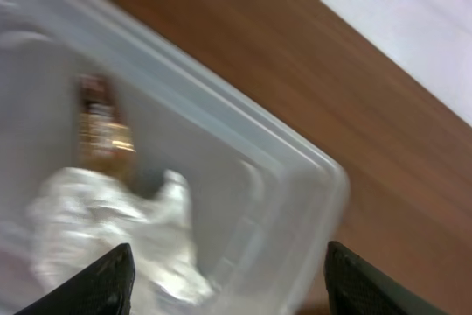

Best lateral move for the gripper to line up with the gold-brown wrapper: left.
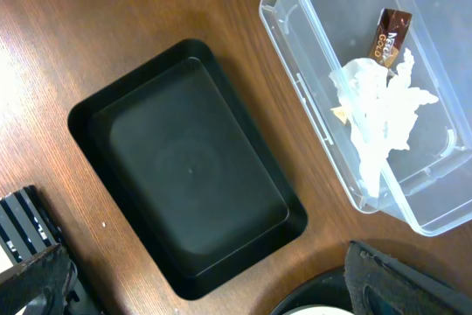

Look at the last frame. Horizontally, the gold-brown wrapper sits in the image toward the right.
